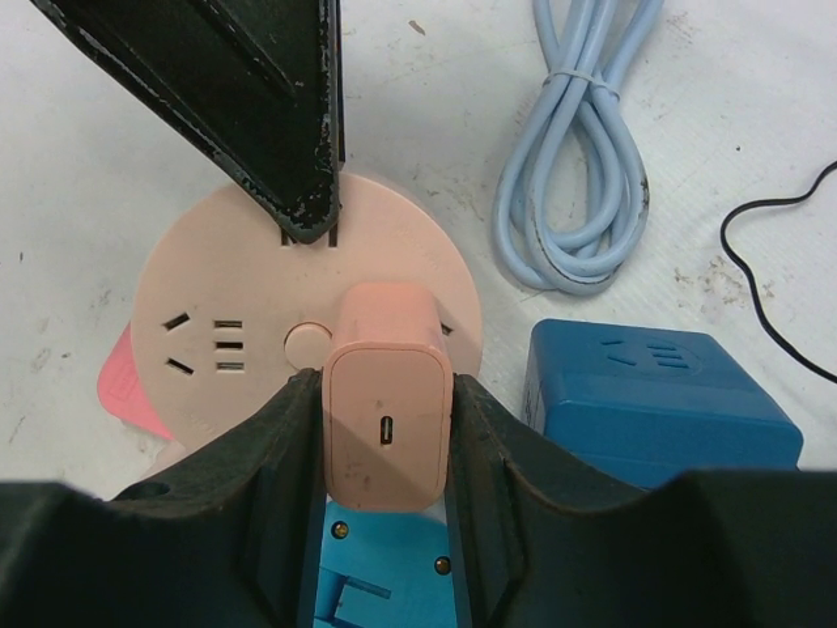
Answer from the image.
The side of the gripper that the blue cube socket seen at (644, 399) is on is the right.
